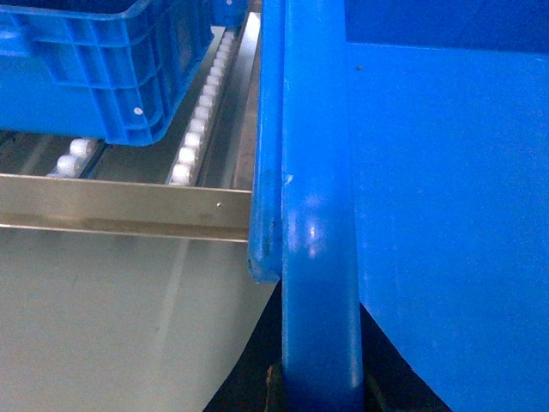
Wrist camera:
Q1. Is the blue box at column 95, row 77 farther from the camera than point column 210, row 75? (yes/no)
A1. No

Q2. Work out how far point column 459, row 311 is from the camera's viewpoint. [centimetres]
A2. 22.4 centimetres

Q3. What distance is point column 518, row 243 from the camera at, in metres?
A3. 0.241 metres

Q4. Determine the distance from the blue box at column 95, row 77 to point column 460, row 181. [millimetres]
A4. 393 millimetres

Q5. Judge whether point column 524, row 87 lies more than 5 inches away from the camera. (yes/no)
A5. Yes

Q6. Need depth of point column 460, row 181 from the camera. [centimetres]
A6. 25.2 centimetres

